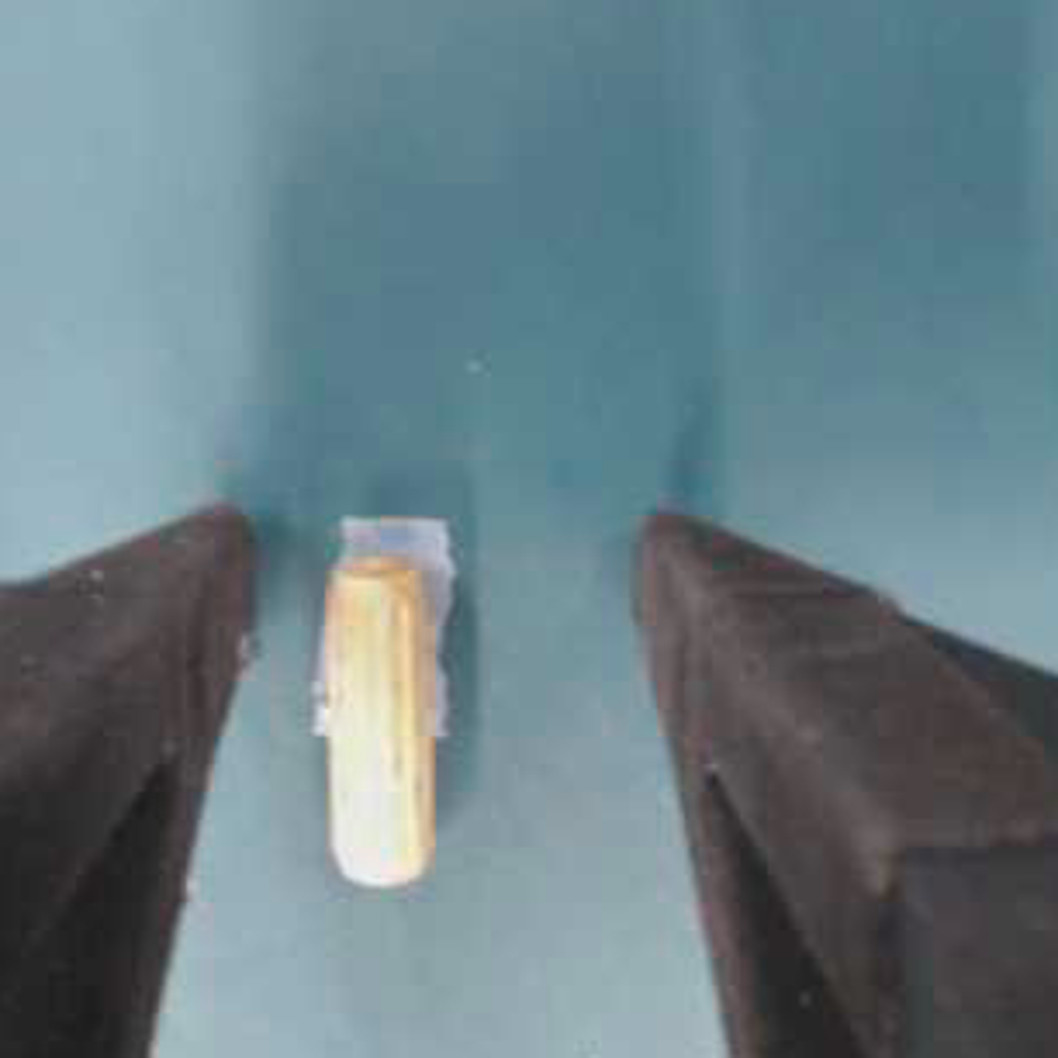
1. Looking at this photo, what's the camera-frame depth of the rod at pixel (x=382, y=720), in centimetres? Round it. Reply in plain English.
The depth of the rod at pixel (x=382, y=720) is 18 cm.
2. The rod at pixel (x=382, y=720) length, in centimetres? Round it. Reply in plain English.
The maximum extent of the rod at pixel (x=382, y=720) is roughly 3 cm.
